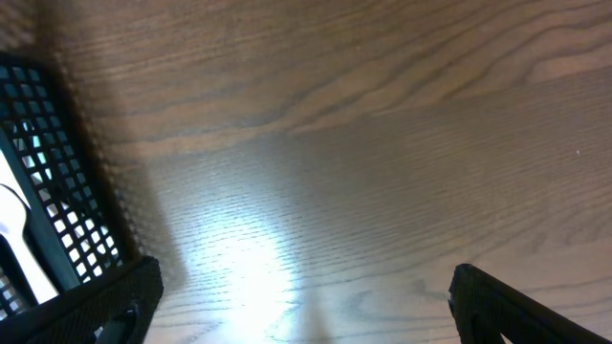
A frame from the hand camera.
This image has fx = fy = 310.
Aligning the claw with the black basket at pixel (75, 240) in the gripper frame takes 178 mm to the left and 77 mm down.
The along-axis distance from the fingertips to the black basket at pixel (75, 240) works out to 122 mm.
